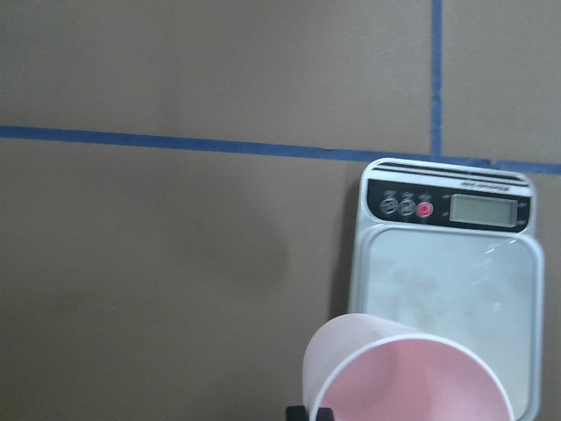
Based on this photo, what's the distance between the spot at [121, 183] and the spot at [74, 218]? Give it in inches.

1.9 in.

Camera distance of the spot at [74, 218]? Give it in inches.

13.1 in.

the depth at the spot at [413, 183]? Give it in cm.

33.4 cm.

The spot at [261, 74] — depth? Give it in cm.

35.2 cm.

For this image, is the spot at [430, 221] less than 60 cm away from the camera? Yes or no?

Yes.

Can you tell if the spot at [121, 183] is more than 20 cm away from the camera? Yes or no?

Yes.

